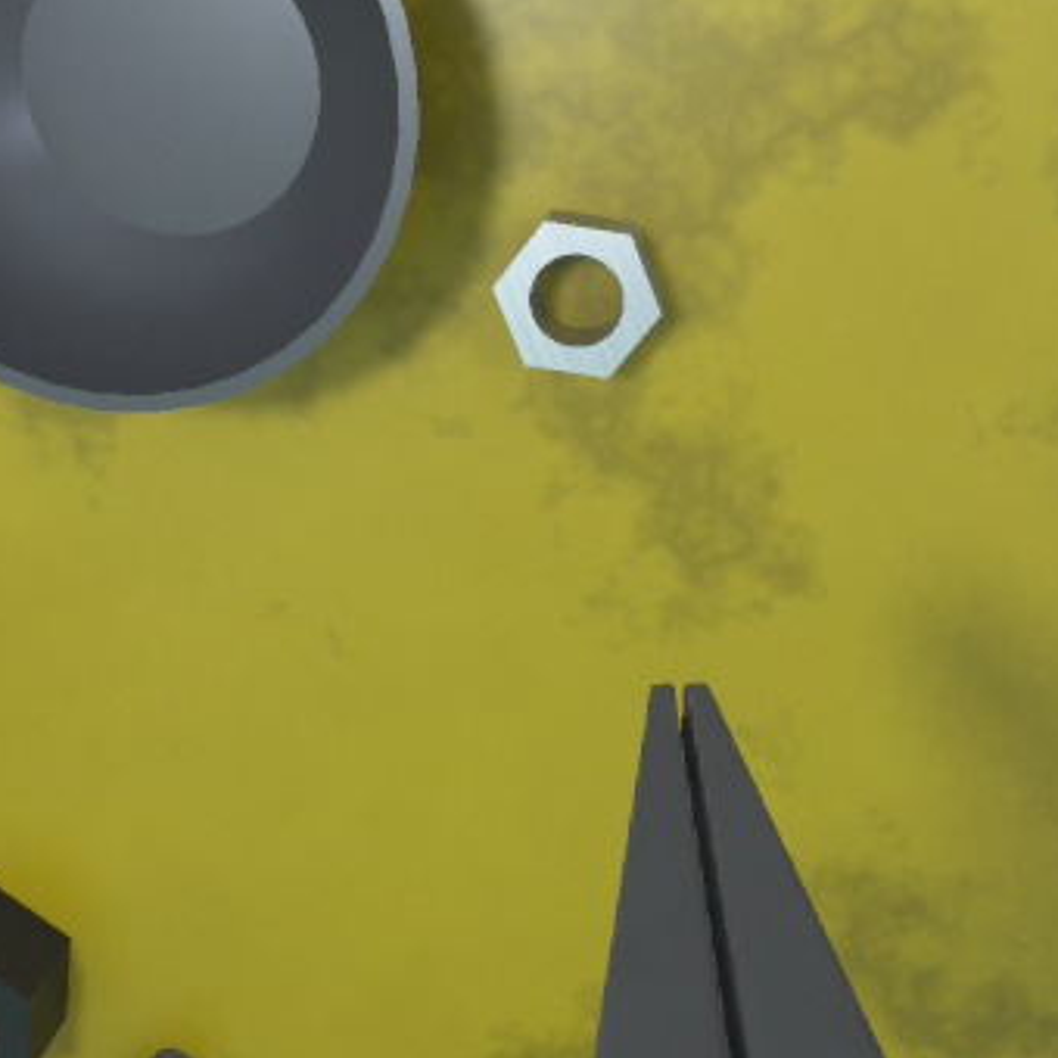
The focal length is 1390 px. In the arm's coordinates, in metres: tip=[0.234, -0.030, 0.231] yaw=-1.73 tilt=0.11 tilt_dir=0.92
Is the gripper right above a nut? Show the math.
Nut: at (571, 340)
Where the gripper would land: (689, 368)
Gap right in the image ≈ -0.021 m
Gap up in the image ≈ 0.008 m
Image right, in the arm's axes = (cos(yaw), sin(yaw)) = (cos(-1.73), sin(-1.73)) = (-0.159, -0.987)
Image up, in the arm's axes = (-sin(yaw), cos(yaw)) = (0.987, -0.159)
Move = gap right × image right + gap up × image up = -0.021 × (-0.159, -0.987) + 0.008 × (0.987, -0.159) = (0.011, 0.019) m
New position = tip + move = (0.234, -0.030) + (0.011, 0.019) = (0.245, -0.011) m
Length of the move = √(0.011² + 0.019²) = 0.022 m
Lined up (within 0.02 m)? 0.022 ≥ 0.02, so no
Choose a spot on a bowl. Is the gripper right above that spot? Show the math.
Bowl: at (98, 73)
Where the gripper would land: (689, 368)
Gap right in the image ≈ -0.105 m
Gap up in the image ≈ 0.053 m
Image right, in the arm's axes = (cos(yaw), sin(yaw)) = (cos(-1.73), sin(-1.73)) = (-0.159, -0.987)
Image up, in the arm's axes = (-sin(yaw), cos(yaw)) = (0.987, -0.159)
Move = gap right × image right + gap up × image up = -0.105 × (-0.159, -0.987) + 0.053 × (0.987, -0.159) = (0.069, 0.095) m
New position = tip + move = (0.234, -0.030) + (0.069, 0.095) = (0.303, 0.065) m
Length of the move = √(0.069² + 0.095²) = 0.117 m
Lined up (within 0.02 m)? 0.117 ≥ 0.02, so no
